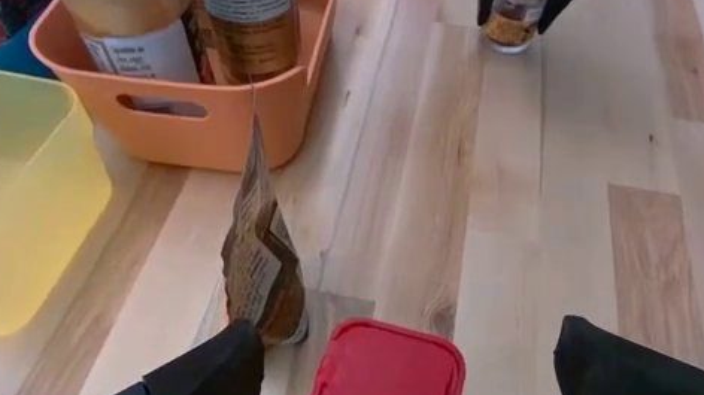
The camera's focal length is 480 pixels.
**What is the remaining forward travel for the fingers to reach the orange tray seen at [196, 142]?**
18.6 centimeters

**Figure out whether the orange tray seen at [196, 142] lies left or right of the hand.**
Left

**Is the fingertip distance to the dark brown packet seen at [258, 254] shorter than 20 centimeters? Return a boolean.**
True

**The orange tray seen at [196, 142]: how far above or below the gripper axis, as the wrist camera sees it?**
Up by 2.4 centimeters

